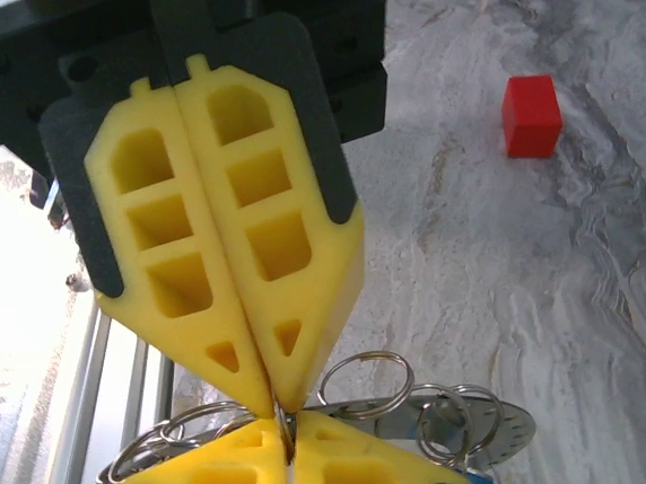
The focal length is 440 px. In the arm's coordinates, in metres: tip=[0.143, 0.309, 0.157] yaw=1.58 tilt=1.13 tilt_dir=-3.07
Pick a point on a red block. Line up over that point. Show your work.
Red block: pixel (531, 112)
Spot straight below the gripper: (291, 438)
Error right in the image ≈ 0.161 m
Error up in the image ≈ 0.245 m
Image right, in the arm's axes = (cos(yaw), sin(yaw)) = (cos(1.58), sin(1.58)) = (-0.009, 1.000)
Image up, in the arm's axes = (-sin(yaw), cos(yaw)) = (-1.000, -0.009)
Move = error right × image right + error up × image up = 0.161 × (-0.009, 1.000) + 0.245 × (-1.000, -0.009) = (-0.246, 0.159) m
New position = tip + move = (0.143, 0.309) + (-0.246, 0.159) = (-0.103, 0.468) m
Length of the move = √((-0.246)² + 0.159²) = 0.293 m
Lined up already (within 0.02 m)? 0.293 ≥ 0.02, so no
